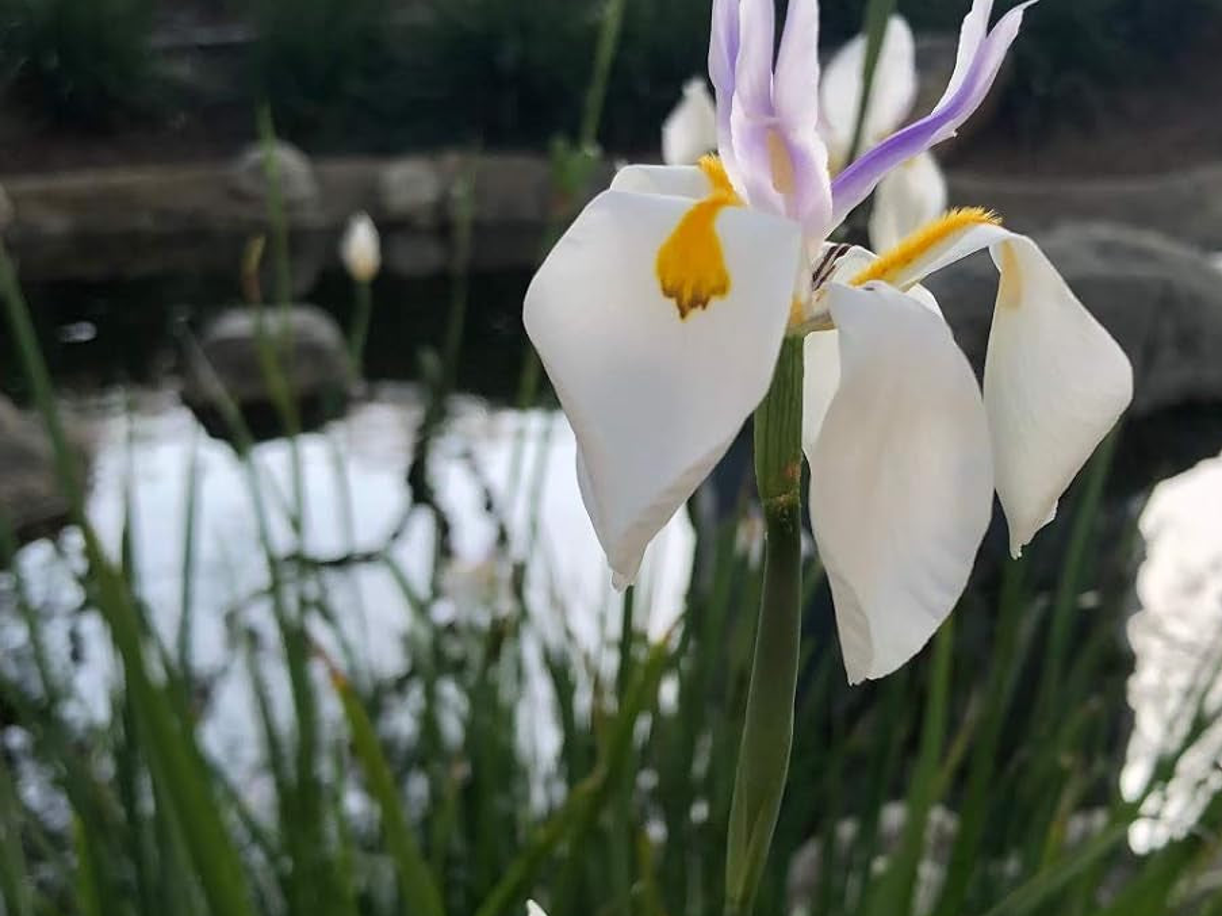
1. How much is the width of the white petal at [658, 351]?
Around 2.9 centimetres.
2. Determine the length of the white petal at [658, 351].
Around 4.8 centimetres.
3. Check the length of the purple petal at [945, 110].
Around 4.0 centimetres.
